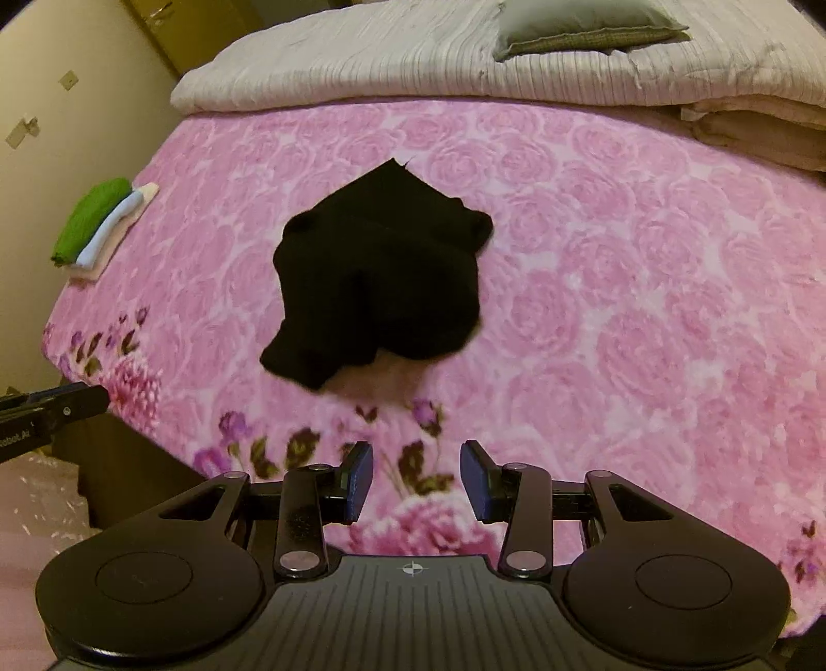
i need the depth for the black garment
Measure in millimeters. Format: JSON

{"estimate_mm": 389}

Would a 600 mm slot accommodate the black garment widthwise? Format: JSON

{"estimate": true}

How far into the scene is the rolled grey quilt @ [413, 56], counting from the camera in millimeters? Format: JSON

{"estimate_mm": 654}

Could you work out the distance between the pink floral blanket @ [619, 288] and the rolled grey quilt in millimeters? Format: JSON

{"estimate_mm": 655}

